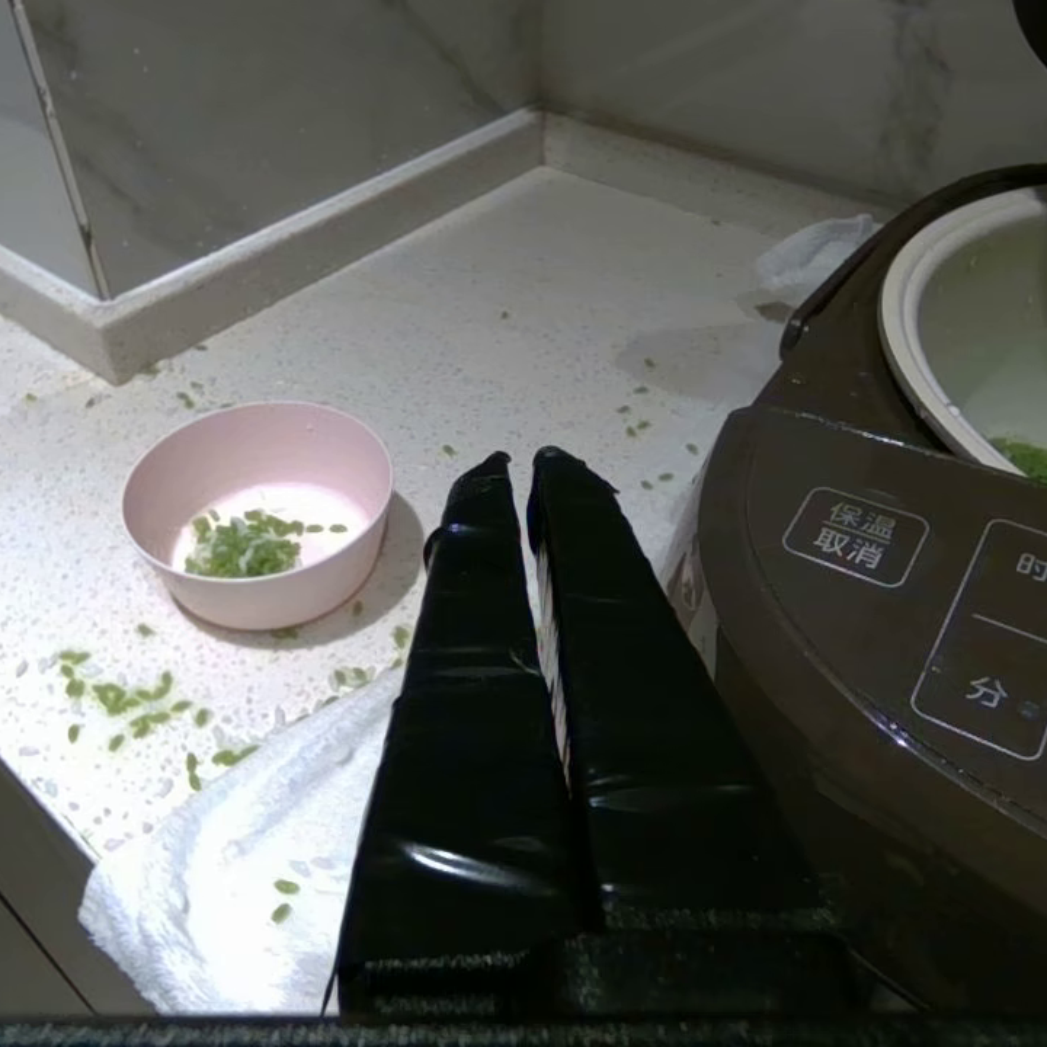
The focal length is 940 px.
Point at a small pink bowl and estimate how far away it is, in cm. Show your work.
Location: (287, 460)
Edge pixels: (124, 516), (384, 516)
Span in the image = 384 − 124 = 260 px
True span ≈ 11.5 cm
Depth = focal length × true span / span in the image = 940 × 11.5 / 260 = 41.6 cm
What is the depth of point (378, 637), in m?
0.40
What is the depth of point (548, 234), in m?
0.66
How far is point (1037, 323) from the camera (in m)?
0.35
